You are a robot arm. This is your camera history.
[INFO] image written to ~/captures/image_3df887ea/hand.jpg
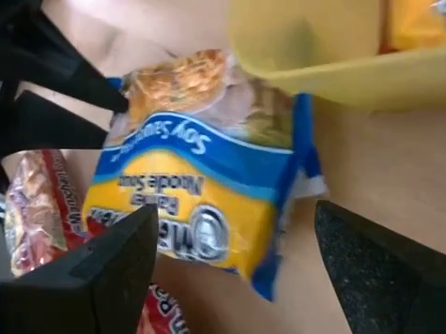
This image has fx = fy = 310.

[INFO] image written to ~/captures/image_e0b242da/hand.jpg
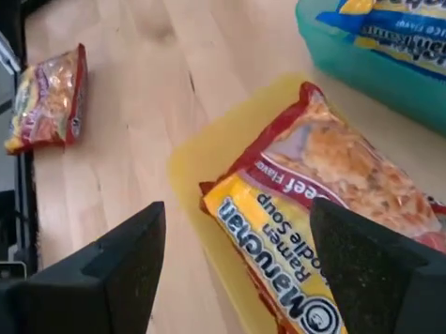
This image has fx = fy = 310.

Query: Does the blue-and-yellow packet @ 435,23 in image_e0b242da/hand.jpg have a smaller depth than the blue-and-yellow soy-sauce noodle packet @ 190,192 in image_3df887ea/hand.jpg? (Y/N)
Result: N
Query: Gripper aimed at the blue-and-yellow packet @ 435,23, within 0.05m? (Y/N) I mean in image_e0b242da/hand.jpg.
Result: N
